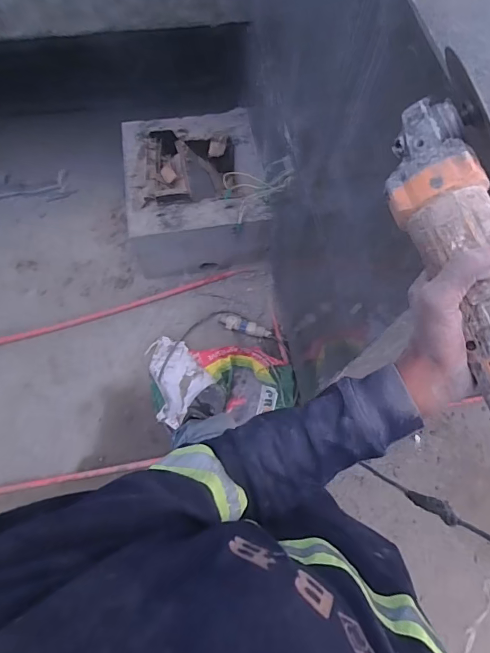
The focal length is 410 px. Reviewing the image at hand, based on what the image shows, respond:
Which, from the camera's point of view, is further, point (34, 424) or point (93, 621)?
point (34, 424)

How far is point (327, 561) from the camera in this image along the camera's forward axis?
292 millimetres

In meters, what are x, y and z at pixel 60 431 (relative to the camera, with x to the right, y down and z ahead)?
(-0.605, 0.344, 1.333)

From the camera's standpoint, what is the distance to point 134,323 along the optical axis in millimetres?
1611

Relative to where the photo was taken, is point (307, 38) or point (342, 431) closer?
point (342, 431)

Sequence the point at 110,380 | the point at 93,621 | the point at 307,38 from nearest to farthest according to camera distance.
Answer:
the point at 93,621, the point at 307,38, the point at 110,380

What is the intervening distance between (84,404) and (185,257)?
0.653m

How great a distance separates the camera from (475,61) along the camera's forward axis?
41.3 cm

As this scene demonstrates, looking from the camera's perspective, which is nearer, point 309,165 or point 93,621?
point 93,621

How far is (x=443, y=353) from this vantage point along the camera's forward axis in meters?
0.307

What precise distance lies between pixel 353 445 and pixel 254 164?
53.36 inches

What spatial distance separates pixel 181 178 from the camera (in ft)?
4.718

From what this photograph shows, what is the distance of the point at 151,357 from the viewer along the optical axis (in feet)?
4.989

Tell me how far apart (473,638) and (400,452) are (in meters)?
0.567

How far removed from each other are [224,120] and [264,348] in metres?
0.873

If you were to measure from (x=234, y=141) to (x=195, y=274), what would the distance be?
53.0 centimetres

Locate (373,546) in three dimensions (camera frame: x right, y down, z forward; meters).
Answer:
(0.147, 0.253, 0.466)

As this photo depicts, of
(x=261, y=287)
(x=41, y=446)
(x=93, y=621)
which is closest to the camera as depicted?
(x=93, y=621)

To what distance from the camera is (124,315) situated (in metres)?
1.605

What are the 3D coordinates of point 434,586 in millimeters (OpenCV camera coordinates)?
(615, 846, 1320)

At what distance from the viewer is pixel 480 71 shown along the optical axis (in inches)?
16.02

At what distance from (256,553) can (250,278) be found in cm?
147.9

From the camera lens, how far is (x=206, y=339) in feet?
5.209
